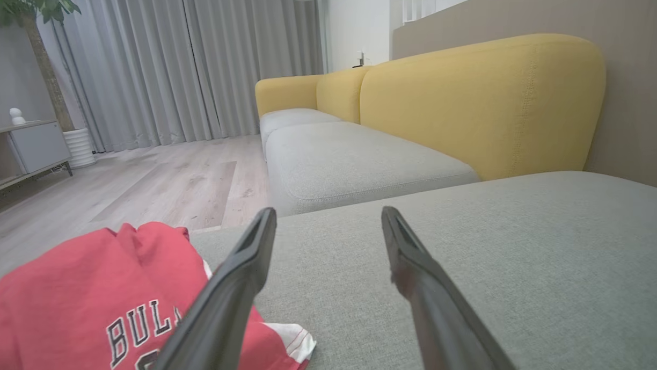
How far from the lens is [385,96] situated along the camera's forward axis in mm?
1321

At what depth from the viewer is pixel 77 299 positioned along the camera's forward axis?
0.519ft

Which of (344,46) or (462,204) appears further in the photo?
(344,46)

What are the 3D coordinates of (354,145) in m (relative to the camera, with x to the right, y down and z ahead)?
(0.092, -0.140, 0.931)

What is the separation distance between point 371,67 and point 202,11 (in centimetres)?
256.3

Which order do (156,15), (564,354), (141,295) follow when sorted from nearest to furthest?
(141,295)
(564,354)
(156,15)

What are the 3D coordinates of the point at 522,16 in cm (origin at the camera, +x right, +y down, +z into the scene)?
(68.1, -59.3, 90.7)

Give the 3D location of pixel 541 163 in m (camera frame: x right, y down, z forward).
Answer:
(0.577, -0.059, 0.693)

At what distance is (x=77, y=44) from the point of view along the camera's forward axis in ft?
9.10

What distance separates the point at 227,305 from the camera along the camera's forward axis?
2.46 inches

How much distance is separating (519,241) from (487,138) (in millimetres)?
519

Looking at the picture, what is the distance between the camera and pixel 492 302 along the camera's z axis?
235 mm

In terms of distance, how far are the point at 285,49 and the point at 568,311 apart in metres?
3.73

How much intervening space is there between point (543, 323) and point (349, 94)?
1.72 meters

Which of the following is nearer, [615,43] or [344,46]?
[615,43]

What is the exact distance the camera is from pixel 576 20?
2.442ft

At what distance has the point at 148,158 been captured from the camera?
2.67 meters

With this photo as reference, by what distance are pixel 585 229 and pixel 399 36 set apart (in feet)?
5.59

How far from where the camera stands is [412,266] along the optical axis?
0.08 m

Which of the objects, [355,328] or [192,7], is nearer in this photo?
[355,328]

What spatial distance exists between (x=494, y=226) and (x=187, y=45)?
3.71 metres

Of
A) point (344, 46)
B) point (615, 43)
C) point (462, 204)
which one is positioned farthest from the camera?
point (344, 46)

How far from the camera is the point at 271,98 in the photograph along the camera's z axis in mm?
2717
